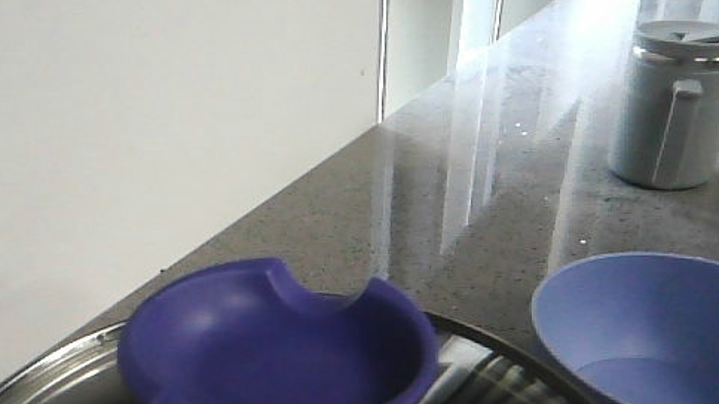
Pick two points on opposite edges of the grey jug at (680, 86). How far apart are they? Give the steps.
Physical span ≈ 13.8 cm
Endpoints: (659, 188), (695, 21)
Span in pixels = √((695 − 659)² + (188 − 21)²) = 171 px
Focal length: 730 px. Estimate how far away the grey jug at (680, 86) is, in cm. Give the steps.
Depth = focal length × physical span / span in pixels = 730 × 13.8 / 171 = 58.9 cm
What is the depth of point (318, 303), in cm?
16.1
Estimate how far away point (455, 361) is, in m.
0.201
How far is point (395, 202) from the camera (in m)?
0.616
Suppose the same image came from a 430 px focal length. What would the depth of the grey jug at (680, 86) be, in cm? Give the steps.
Depth = focal length × physical span / span in pixels = 430 × 13.8 / 171 = 34.7 cm
